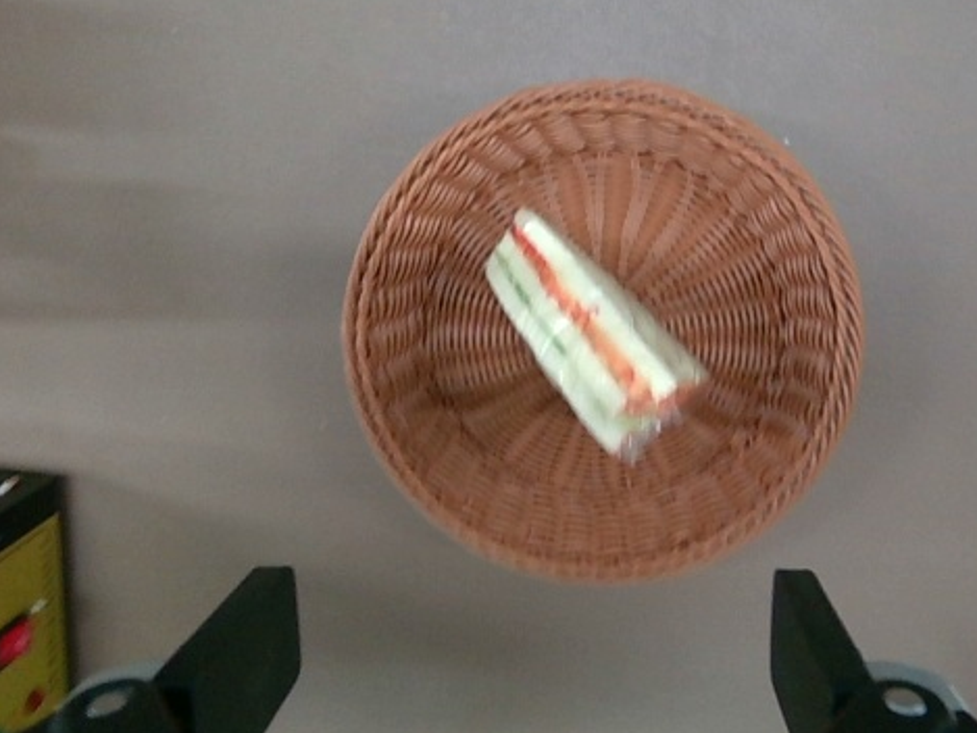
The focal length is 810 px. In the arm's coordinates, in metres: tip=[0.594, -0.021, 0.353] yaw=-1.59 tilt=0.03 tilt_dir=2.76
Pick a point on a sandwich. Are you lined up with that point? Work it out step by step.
Sandwich: pixel (592, 332)
Spot straight below the gripper: (580, 326)
Gap right in the picture: about 0.006 m
Gap up in the picture: about -0.003 m
Picture right, in the arm's axes = (cos(yaw), sin(yaw)) = (cos(-1.59), sin(-1.59)) = (-0.019, -1.000)
Picture up, in the arm's axes = (-sin(yaw), cos(yaw)) = (1.000, -0.019)
Move = gap right * picture right + gap up * picture up = 0.006 * (-0.019, -1.000) + (-0.003) * (1.000, -0.019) = (-0.003, -0.006) m
Target = tip + move = (0.594, -0.021) + (-0.003, -0.006) = (0.591, -0.027) m
Distance to move = sqrt((-0.003)^2 + (-0.006)^2) = 0.007 m
Lined up (within 0.02 m)? 0.007 < 0.02, so yes
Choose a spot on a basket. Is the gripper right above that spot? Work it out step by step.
Basket: pixel (430, 436)
Spot straight below the gripper: (580, 326)
Gap right in the picture: about -0.095 m
Gap up in the picture: about -0.082 m
Picture right, in the arm's axes = (cos(yaw), sin(yaw)) = (cos(-1.59), sin(-1.59)) = (-0.019, -1.000)
Picture up, in the arm's axes = (-sin(yaw), cos(yaw)) = (1.000, -0.019)
Move = gap right * picture right + gap up * picture up = -0.095 * (-0.019, -1.000) + (-0.082) * (1.000, -0.019) = (-0.080, 0.097) m
Target = tip + move = (0.594, -0.021) + (-0.080, 0.097) = (0.514, 0.076) m
Distance to move = sqrt((-0.080)^2 + 0.097^2) = 0.126 m
Lined up (within 0.02 m)? 0.126 >= 0.02, so no
